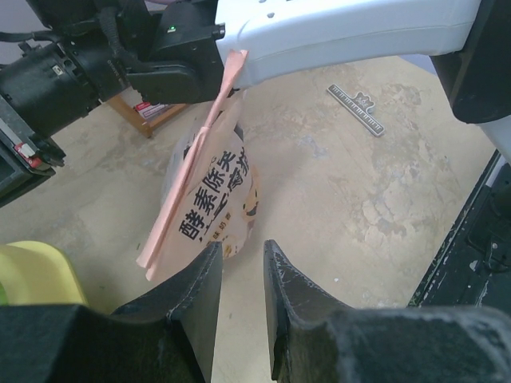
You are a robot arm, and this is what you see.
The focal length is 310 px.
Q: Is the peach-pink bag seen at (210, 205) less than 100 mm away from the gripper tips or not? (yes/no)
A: no
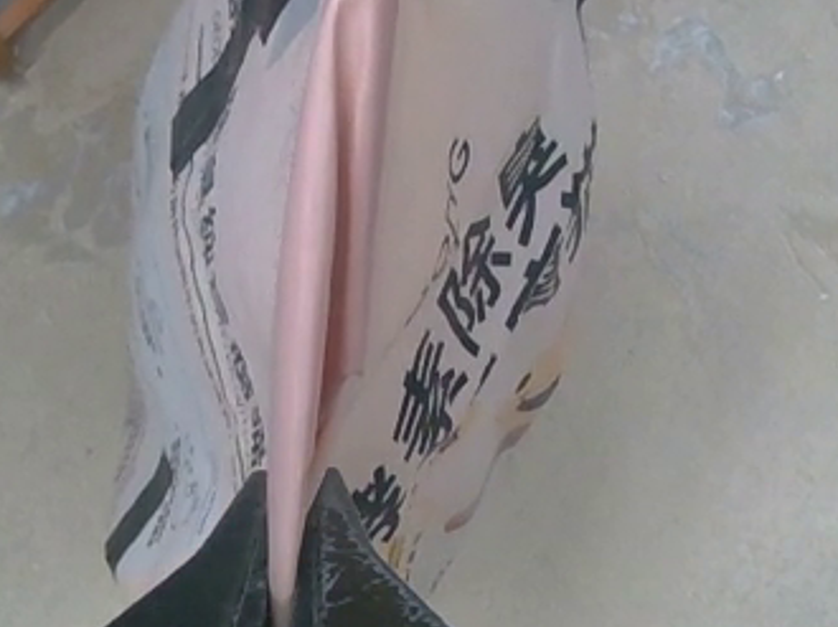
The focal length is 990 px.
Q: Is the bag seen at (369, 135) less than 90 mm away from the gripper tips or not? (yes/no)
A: yes
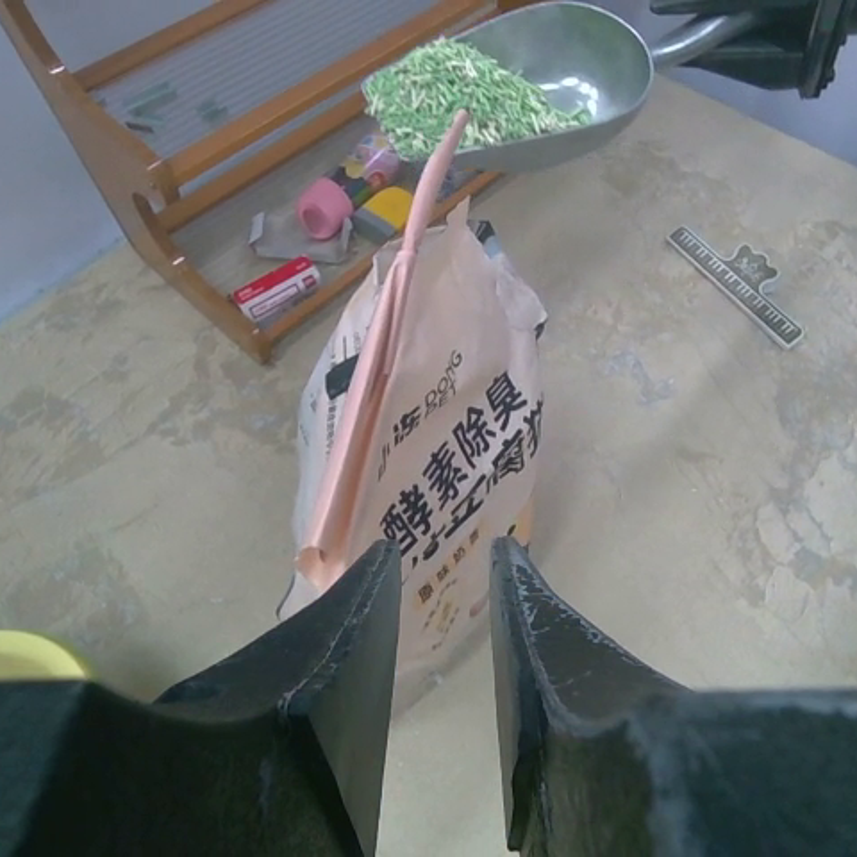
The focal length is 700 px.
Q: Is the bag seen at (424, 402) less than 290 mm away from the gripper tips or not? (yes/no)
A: yes
